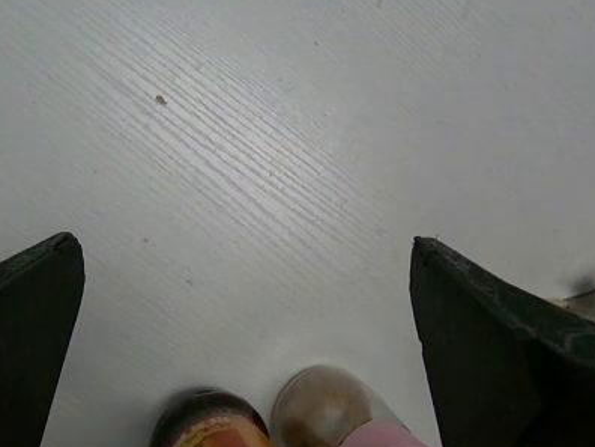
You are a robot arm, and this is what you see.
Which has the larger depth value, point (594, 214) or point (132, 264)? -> point (594, 214)
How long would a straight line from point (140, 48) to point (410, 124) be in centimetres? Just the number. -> 17.4
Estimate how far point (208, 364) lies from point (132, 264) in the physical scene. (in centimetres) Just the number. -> 7.3
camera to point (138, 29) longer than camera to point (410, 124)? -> No
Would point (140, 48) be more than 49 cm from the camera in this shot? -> No
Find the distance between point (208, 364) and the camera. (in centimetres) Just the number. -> 34.2
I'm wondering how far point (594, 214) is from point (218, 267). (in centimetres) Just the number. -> 27.4
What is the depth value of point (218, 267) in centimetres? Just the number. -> 34.2
